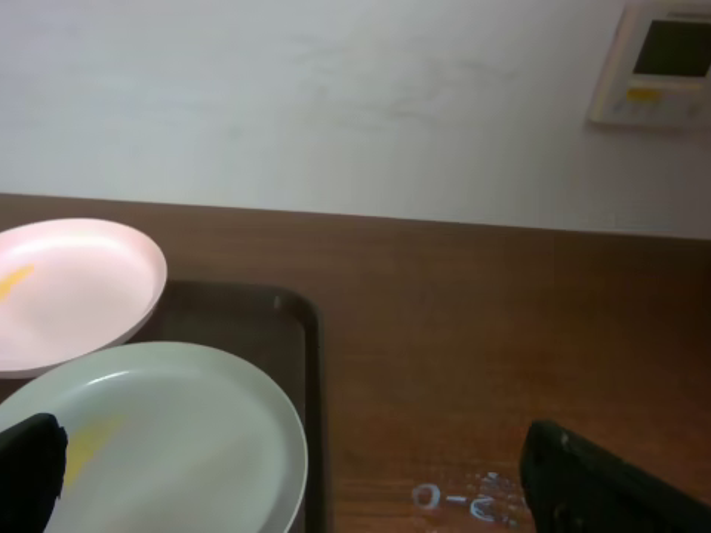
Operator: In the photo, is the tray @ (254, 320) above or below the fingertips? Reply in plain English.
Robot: The tray @ (254, 320) appears above the fingertips in the photo.
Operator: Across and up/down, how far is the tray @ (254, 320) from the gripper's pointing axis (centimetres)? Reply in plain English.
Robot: Move the gripper 3.3 cm left and 14.2 cm down.
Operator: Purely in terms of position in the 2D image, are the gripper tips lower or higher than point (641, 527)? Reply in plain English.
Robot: The gripper tips are higher in the 2D image.
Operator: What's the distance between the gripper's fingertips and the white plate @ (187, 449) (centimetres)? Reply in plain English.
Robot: Around 21.7 cm, I'd say.
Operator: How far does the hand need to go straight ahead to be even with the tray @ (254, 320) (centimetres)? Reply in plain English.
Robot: 28.0 cm more.
